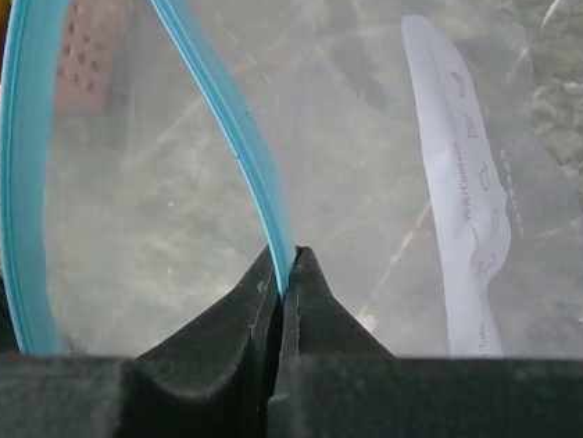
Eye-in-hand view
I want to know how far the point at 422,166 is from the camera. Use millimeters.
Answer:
353 mm or so.
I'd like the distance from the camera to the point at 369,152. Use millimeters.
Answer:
Estimated at 366 mm.
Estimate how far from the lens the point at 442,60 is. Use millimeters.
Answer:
Approximately 355 mm.
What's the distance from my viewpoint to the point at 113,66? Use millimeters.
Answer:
Roughly 435 mm from the viewpoint.
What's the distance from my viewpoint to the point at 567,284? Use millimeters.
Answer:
Roughly 318 mm.
